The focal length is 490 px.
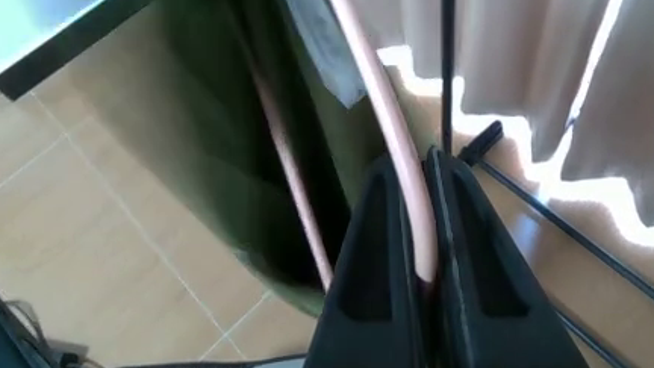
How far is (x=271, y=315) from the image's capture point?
1.077 m

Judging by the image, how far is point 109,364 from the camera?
113.3 centimetres

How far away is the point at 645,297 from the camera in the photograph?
87.5cm

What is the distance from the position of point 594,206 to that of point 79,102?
1.407m

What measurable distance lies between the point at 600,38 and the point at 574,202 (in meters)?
0.388

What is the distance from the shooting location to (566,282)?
3.046ft

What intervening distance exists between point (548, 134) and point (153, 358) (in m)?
0.977

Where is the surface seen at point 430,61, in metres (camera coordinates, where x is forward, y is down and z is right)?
(1.100, -0.277, 0.236)

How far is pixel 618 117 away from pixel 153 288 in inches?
41.14

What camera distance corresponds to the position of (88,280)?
1.245 meters

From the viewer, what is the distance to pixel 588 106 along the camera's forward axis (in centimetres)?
85.2

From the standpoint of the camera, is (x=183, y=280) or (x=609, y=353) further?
(x=183, y=280)

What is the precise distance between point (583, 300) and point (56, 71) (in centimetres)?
160.6

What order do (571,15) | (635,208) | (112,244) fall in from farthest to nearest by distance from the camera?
(112,244), (635,208), (571,15)

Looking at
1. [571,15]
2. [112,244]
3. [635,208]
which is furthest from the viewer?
[112,244]

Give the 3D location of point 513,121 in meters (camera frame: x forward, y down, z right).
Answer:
(1.037, -0.135, 0.407)

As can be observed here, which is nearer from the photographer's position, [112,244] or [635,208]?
[635,208]

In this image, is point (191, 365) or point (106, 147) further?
point (106, 147)

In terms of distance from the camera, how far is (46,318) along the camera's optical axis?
123.0 cm

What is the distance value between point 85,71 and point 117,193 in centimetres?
46.0

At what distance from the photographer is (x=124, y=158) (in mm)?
1393

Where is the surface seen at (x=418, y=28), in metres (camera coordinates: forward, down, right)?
(1.012, -0.324, 0.191)

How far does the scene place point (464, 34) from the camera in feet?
3.156
